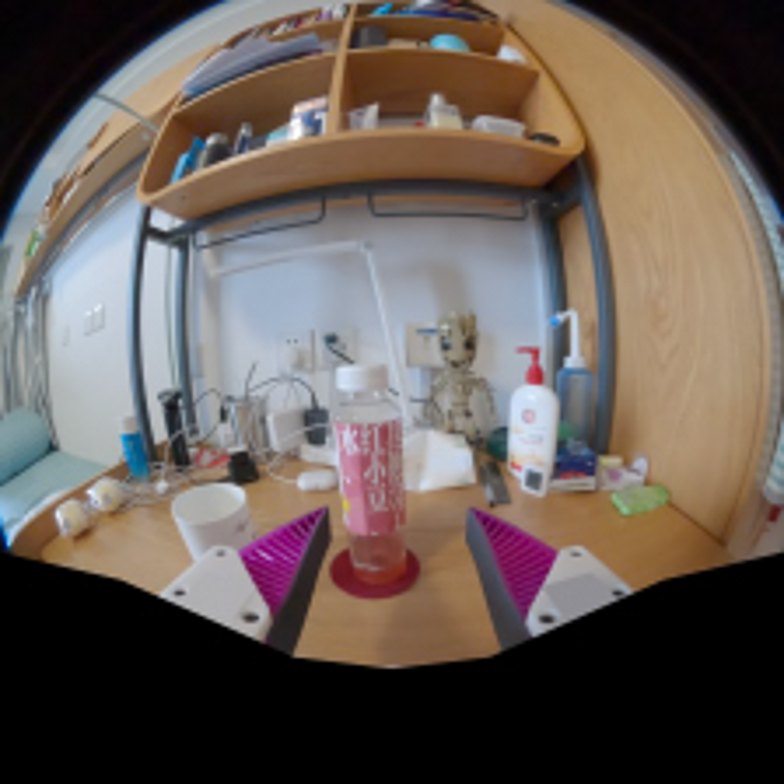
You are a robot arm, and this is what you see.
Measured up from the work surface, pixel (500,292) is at 12.0 inches.
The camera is 8.5 inches above the work surface.
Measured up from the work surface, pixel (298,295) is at 12.4 inches.
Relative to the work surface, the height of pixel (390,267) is 14.1 inches.
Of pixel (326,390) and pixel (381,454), pixel (381,454) is higher.
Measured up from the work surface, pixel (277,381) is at 5.4 inches.
